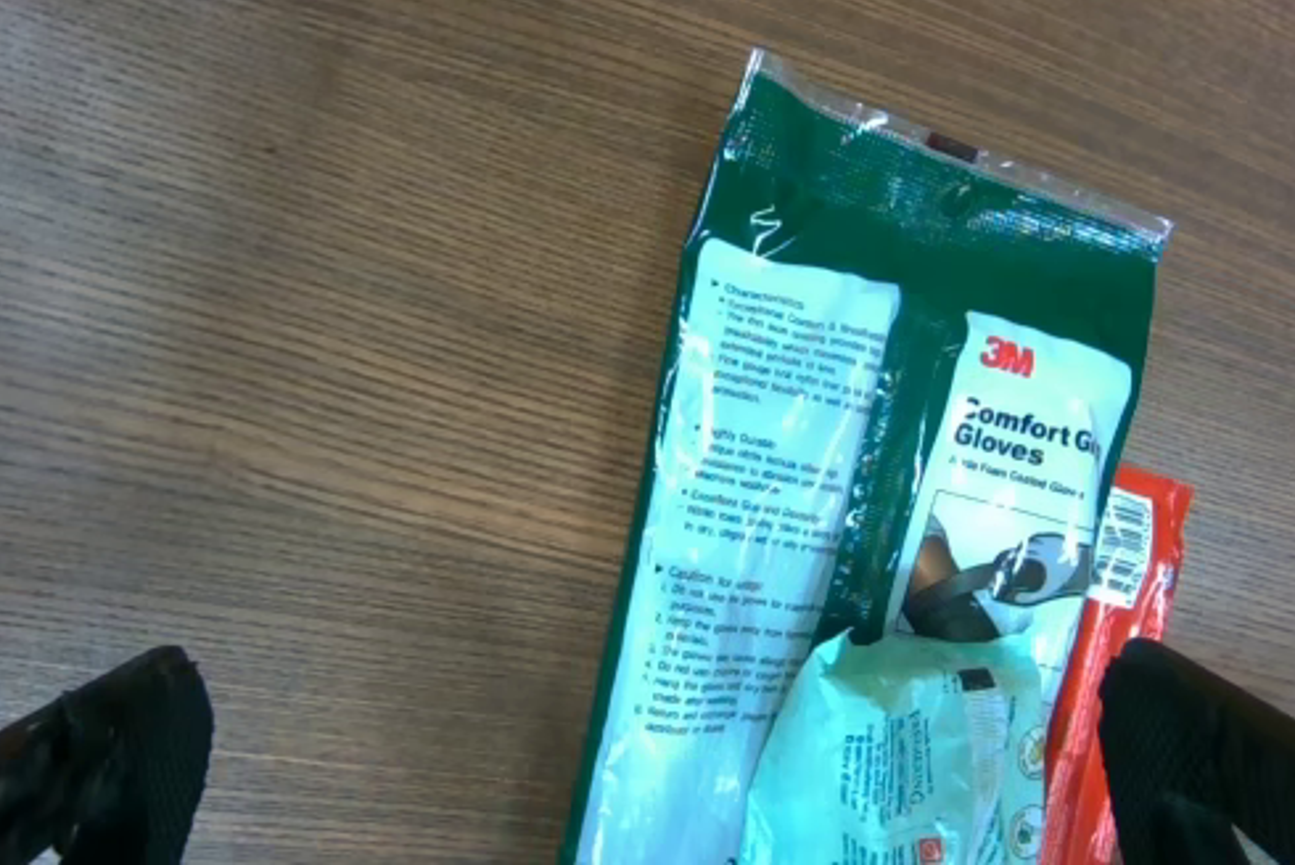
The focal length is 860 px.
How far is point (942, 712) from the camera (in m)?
0.19
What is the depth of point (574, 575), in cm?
20.6
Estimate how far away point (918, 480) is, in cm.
21.5
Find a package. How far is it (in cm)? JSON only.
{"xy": [915, 300], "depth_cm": 21.2}
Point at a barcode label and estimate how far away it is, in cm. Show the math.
Position in the image: (1127, 519)
Opposite edges: (1111, 604), (1135, 496)
Size in pixels = √((1135 − 1111)² + (604 − 496)²) = 111 px
Real size ≈ 3.1 cm
Distance from the camera = focal length × real size ÷ size in pixels = 860 × 3.1 ÷ 111 = 24.0 cm
